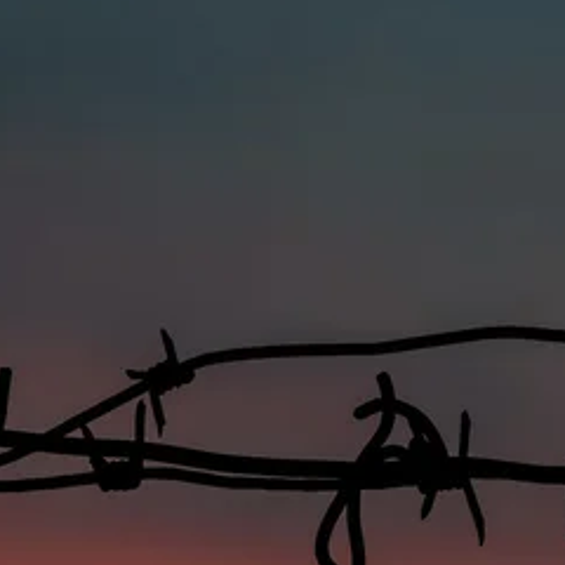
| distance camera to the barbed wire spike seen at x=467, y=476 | 40.8 cm |
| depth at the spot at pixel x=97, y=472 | 41.9 cm |
